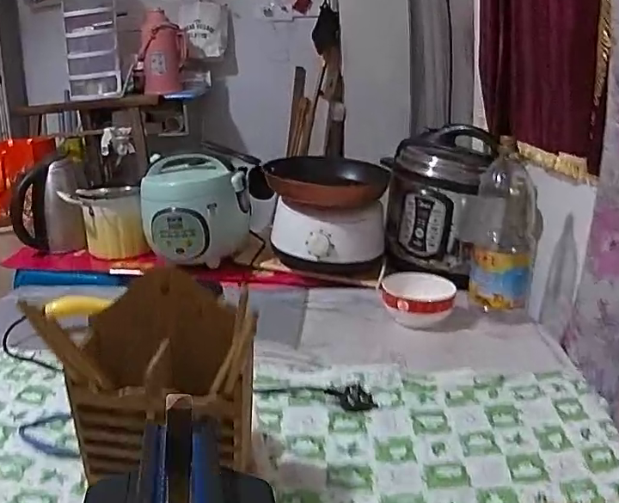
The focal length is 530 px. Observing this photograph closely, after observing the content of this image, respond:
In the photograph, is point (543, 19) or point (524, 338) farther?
point (543, 19)

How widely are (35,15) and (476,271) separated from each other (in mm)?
2476

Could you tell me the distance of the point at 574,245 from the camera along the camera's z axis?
85.0cm

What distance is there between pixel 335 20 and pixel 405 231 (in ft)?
5.327

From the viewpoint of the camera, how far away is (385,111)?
230.9 centimetres

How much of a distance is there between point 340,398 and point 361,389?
2.5cm

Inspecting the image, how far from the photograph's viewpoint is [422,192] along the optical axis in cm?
95.9

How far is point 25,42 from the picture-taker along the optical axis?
2.300 meters

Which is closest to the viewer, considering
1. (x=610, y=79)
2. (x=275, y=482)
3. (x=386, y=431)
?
(x=275, y=482)

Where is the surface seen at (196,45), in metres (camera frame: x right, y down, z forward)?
(-0.472, -0.947, 2.247)

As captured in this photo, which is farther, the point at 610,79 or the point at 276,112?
the point at 276,112

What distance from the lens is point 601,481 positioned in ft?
1.436

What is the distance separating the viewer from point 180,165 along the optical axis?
1042 millimetres

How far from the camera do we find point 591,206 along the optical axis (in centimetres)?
79.3

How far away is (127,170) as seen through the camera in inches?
82.34

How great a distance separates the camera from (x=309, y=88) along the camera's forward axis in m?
2.437

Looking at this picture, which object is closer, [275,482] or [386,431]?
[275,482]

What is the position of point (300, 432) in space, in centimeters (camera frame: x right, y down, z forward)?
(-0.5, 18.5, 52.5)

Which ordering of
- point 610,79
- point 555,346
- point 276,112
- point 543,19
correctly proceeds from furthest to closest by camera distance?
1. point 276,112
2. point 543,19
3. point 555,346
4. point 610,79

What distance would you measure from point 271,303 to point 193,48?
173.8 centimetres

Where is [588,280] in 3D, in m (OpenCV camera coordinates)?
(0.426, 0.033, 0.719)

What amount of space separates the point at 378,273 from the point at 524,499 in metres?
0.627

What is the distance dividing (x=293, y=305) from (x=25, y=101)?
2.264m
